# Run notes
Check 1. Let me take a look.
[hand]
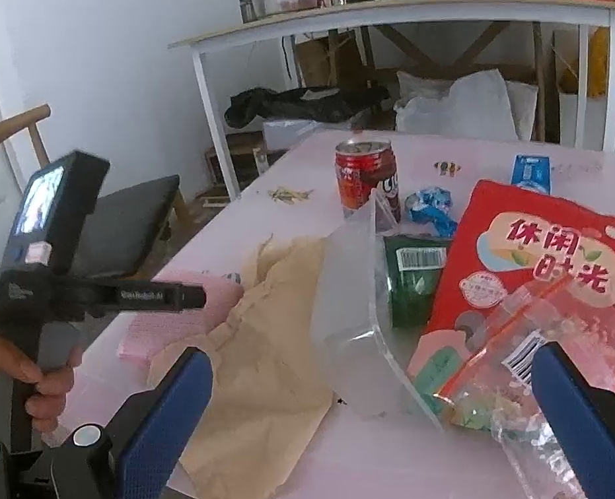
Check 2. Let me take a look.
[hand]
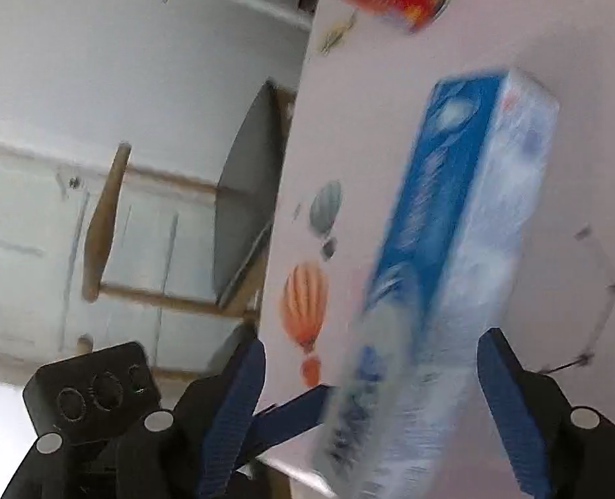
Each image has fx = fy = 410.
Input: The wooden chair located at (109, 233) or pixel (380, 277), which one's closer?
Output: Pixel (380, 277)
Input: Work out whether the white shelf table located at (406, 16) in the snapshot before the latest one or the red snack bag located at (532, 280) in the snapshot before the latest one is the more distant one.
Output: The white shelf table
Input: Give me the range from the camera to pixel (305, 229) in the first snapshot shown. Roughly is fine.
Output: 0.47 meters
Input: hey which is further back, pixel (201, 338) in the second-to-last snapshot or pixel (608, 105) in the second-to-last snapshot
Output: Pixel (608, 105) in the second-to-last snapshot
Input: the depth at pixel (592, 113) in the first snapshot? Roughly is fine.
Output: 1.26 meters
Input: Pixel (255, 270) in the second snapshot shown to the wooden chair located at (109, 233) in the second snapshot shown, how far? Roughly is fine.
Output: 0.45 meters
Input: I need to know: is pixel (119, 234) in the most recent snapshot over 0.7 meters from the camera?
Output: Yep
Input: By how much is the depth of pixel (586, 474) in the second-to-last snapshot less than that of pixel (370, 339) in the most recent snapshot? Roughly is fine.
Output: 0.09 meters
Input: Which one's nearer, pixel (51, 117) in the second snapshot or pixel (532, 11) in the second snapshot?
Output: Pixel (532, 11) in the second snapshot
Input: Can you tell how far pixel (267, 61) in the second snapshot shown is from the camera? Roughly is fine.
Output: 1.59 meters
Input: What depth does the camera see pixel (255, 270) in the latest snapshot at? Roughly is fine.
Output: 0.69 meters
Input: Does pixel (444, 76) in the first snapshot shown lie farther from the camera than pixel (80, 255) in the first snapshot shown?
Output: Yep
